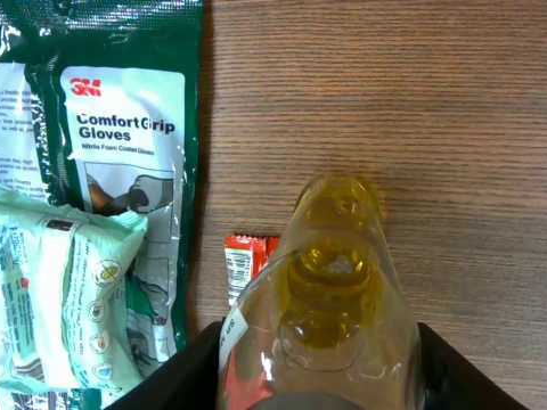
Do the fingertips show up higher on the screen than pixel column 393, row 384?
Yes.
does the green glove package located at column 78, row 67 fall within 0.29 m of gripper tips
Yes.
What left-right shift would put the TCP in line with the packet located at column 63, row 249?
0.116 m to the left.
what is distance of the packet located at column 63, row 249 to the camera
0.166 m.
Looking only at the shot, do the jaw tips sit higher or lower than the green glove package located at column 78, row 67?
Lower.
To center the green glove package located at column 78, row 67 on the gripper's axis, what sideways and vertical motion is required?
0.118 m to the left, 0.058 m up.
